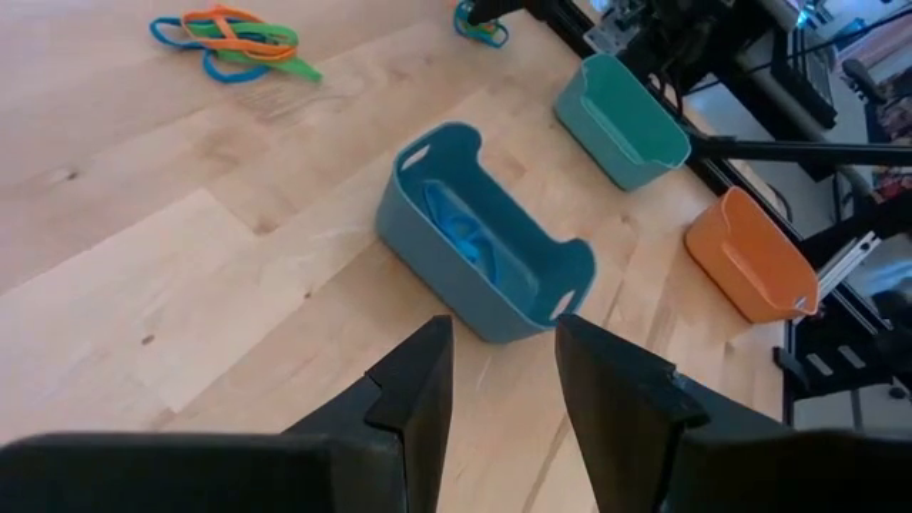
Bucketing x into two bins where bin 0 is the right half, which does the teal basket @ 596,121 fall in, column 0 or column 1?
column 0
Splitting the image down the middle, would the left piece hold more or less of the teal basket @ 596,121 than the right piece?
less
